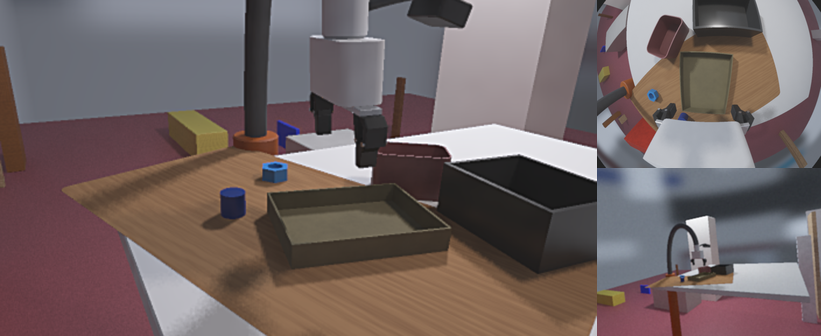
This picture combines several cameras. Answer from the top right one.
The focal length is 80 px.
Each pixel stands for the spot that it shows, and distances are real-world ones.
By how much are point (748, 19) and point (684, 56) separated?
0.223 m

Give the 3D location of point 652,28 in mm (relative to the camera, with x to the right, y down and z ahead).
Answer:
(-197, -193, 191)

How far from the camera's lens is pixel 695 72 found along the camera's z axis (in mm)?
233

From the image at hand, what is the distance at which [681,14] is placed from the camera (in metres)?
0.183

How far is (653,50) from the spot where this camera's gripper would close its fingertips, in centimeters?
20.4

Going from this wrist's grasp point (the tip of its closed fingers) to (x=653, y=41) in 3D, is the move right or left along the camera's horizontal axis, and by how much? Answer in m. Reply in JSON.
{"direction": "left", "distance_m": 0.137}

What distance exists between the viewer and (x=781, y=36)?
18.8 cm

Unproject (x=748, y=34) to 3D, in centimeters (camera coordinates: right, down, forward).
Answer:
(10.5, -13.1, 17.6)

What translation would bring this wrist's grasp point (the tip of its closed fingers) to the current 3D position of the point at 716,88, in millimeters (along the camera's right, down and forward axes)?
(35, -32, 96)

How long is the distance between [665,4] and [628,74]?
1.641m

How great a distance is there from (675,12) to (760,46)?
11.53 inches

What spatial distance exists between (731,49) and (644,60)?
293mm

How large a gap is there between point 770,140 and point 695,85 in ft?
9.216

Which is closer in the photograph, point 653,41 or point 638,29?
point 653,41

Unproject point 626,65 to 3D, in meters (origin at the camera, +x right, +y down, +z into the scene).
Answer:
(-1.580, -0.352, 0.990)

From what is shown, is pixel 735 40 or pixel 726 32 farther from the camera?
pixel 735 40

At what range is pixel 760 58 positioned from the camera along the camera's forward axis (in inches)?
8.61

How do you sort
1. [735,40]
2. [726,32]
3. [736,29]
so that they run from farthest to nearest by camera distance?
[735,40]
[726,32]
[736,29]

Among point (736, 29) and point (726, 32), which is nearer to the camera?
point (736, 29)

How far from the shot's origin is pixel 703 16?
0.601 ft

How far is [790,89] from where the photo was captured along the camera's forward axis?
0.248 m

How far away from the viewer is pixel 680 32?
0.160 meters

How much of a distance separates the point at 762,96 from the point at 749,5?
0.992 ft

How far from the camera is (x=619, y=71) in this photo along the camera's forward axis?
40.10 inches

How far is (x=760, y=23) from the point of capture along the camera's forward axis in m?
0.130

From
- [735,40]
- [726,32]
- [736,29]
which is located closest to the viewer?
[736,29]
